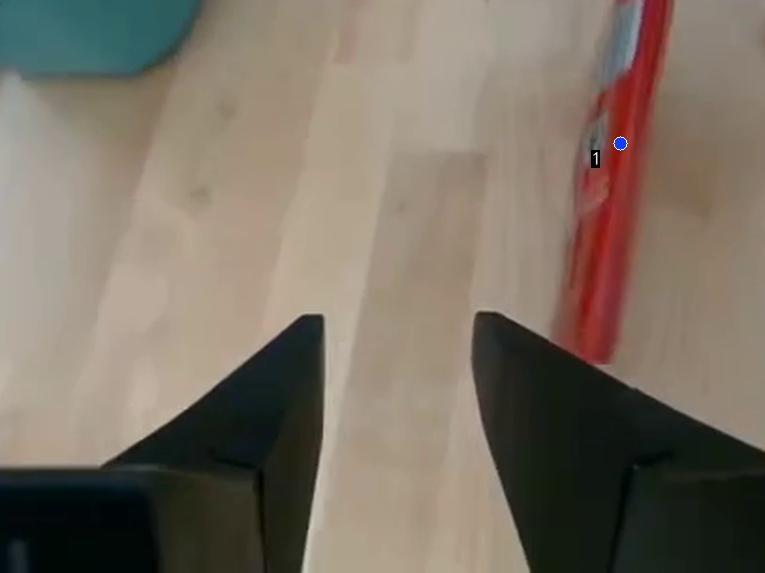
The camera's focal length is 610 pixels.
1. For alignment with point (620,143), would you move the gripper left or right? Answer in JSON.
{"estimate": "right"}
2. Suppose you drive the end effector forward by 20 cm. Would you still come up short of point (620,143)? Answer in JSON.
{"estimate": false}
